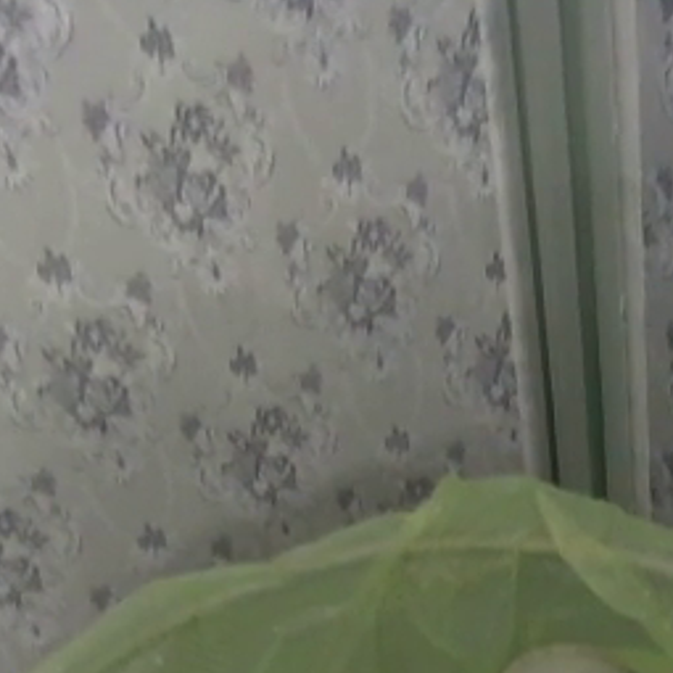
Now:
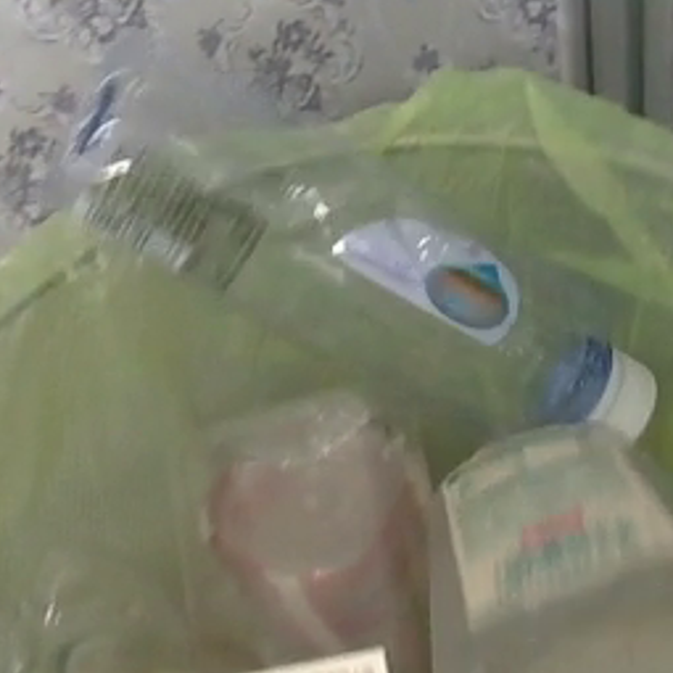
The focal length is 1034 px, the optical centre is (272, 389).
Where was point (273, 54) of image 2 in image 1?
[251, 437]
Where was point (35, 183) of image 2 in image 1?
[6, 563]
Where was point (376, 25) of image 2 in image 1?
[350, 409]
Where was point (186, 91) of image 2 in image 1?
[165, 472]
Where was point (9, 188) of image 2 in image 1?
out of view
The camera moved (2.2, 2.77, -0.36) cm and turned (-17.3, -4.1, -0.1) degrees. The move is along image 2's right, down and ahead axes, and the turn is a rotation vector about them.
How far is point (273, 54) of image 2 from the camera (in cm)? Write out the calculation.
Match in image 1: (251, 437)
Lens distortion: small
With the camera's turn undone = (251, 437) rotated by (17.3, 4.1, 0.1) degrees = (326, 119)
Shift in y = 119 - 54 = 65 px
Pixels from centre = 119 - 389 = -270 px
Depth = (focal length * move down - pixels from centre * move ahead) / shift = (1034 * 2.77 - (-270) * (-0.36)) / 65 = (2864.18 - 97.2) / 65 = 2766.98 / 65 = 42.6 cm
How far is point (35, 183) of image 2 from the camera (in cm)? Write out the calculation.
Match in image 1: (6, 563)
Lens distortion: small
With the camera's turn undone = (6, 563) rotated by (17.3, 4.1, 0.1) degrees = (85, 248)
Shift in y = 248 - 183 = 65 px
Pixels from centre = 248 - 389 = -141 px
Depth = (focal length * move down - pixels from centre * move ahead) / shift = (1034 * 2.77 - (-141) * (-0.36)) / 65 = (2864.18 - 50.76) / 65 = 2813.42 / 65 = 43.3 cm
